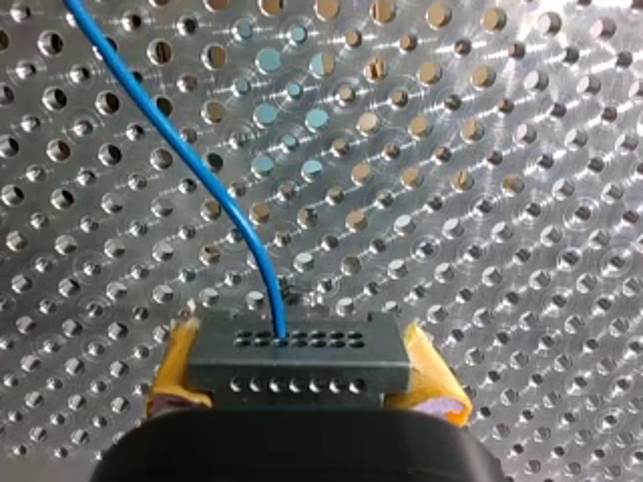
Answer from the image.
Operator: I'd like the distance from the camera to pixel [627, 442]. Tell me briefly.
Robot: About 11.8 in from the camera.
Operator: Need depth of pixel [141, 368] from the camera. Tell me briefly.
Robot: 10.8 in, roughly.
Operator: From this vantage point, how far off is pixel [79, 404]? Tell me briefly.
Robot: It's 11.0 in away.
Operator: dist pixel [141, 368] to pixel [388, 183]? Tell me briefly.
Robot: About 5.5 in.
Operator: What's the range from the camera to pixel [43, 356]? Tell me briefly.
Robot: Estimated at 10.6 in.
Operator: Tell me how far into the scene pixel [119, 284] sits, measured from the camera. Tell me briefly.
Robot: That's 10.2 in.
Operator: What's the camera's distance to pixel [304, 149]? Tell me briefly.
Robot: About 9.4 in.
